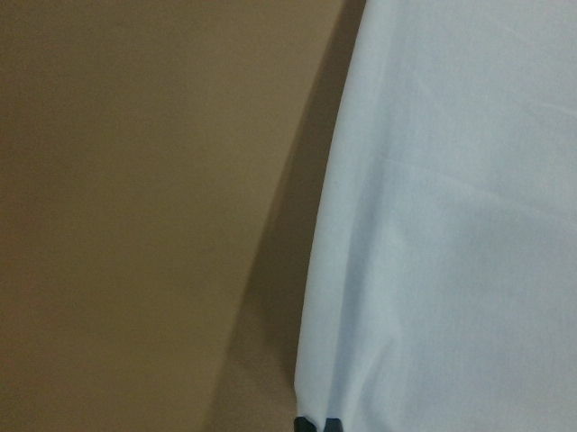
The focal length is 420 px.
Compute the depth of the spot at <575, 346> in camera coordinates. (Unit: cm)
It's about 20 cm away.
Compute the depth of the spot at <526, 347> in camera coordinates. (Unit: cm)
It's about 20 cm away.
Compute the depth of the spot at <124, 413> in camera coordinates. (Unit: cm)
It's about 19 cm away.
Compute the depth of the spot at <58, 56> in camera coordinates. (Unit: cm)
It's about 19 cm away.
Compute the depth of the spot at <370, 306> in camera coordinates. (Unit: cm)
It's about 18 cm away.
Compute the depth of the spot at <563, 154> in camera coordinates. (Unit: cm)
It's about 21 cm away.
